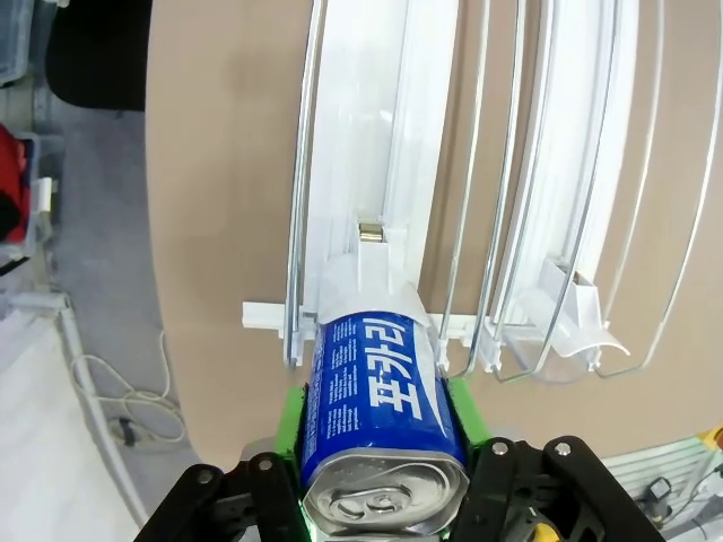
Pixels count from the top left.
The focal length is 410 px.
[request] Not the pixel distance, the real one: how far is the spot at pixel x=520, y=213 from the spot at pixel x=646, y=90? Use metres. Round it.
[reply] 0.12 m
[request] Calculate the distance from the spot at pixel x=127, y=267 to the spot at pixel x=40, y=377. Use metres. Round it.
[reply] 0.55 m
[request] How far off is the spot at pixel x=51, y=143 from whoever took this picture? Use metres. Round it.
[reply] 0.98 m
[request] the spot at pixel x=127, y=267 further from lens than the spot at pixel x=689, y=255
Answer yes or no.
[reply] yes
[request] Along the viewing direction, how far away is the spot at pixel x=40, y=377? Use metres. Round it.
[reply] 1.10 m
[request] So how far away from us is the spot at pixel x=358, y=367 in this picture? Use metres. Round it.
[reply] 0.13 m
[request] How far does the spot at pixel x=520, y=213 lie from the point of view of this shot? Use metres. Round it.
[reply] 0.22 m
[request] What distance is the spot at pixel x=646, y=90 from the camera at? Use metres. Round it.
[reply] 0.20 m
